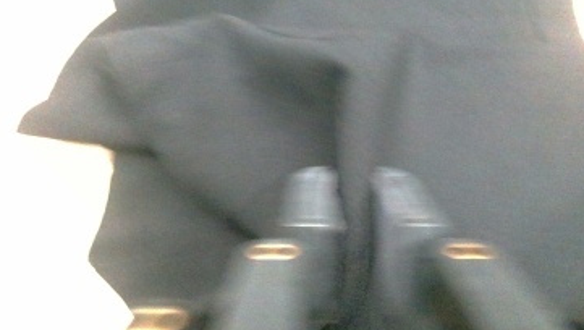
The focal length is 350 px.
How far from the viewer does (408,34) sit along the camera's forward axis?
6.65 inches

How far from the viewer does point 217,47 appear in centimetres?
16.4

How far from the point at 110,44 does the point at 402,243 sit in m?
0.15

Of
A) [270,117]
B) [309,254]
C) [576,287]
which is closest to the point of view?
[309,254]

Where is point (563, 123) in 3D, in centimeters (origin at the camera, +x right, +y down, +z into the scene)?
(12.2, -1.9, 15.0)

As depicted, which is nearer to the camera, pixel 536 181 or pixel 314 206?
pixel 314 206

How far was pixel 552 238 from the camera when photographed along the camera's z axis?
4.69 inches

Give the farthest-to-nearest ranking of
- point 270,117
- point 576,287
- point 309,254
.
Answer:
point 270,117, point 576,287, point 309,254

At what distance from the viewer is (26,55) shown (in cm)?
18.6

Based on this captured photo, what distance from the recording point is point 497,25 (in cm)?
17.1

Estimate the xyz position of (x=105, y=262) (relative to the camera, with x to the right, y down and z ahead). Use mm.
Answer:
(-62, 33, 120)

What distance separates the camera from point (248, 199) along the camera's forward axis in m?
0.13

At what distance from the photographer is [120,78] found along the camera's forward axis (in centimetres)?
15.5

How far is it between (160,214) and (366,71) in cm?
10.1

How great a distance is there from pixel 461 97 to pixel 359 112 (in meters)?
0.06

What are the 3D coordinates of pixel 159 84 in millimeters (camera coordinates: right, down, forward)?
(-56, -34, 155)

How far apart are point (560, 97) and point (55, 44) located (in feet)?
0.82

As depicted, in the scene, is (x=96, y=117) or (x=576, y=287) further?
(x=96, y=117)

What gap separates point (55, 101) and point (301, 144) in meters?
0.11

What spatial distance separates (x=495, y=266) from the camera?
62mm

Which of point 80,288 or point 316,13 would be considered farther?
point 316,13

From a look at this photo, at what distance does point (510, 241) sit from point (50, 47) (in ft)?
0.75

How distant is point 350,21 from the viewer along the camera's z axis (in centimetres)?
17.4
